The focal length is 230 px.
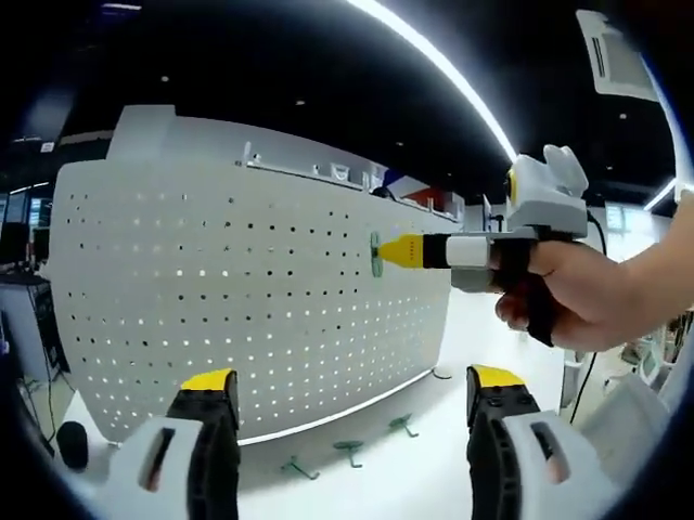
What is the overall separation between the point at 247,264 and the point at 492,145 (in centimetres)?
391.9

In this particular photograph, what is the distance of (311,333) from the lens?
29.3cm

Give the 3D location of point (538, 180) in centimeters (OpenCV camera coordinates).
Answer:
(13.7, -6.1, 11.6)

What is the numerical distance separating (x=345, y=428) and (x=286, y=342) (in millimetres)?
191

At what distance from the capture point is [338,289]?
31.2 cm

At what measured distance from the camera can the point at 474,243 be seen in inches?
5.40

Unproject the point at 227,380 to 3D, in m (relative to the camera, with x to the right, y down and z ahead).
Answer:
(-0.056, 0.053, 0.085)

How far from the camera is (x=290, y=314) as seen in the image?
27.1cm

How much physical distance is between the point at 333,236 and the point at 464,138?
3.48m

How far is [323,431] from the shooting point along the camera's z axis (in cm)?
29.6

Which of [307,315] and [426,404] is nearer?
[307,315]

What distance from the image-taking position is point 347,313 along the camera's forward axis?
1.070 ft

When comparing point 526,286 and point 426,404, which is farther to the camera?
point 426,404

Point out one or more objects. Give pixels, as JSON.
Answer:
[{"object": "table", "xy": [434, 477]}]

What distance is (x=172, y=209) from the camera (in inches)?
6.88

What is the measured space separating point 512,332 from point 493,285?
2.814ft

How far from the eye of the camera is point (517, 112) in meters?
1.81

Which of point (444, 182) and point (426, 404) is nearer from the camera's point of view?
point (426, 404)
